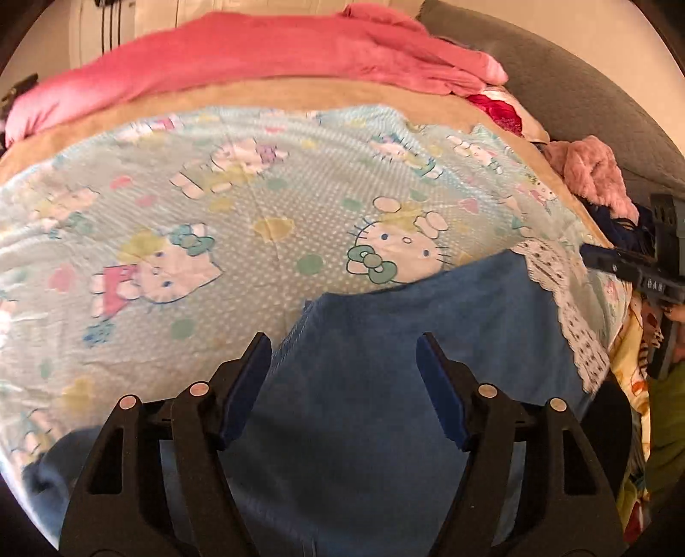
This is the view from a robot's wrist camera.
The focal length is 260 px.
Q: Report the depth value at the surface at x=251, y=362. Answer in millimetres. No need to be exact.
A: 91
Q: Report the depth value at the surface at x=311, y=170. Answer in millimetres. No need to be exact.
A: 272
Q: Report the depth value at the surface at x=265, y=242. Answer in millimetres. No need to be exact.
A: 208
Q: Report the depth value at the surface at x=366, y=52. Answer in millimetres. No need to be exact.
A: 571
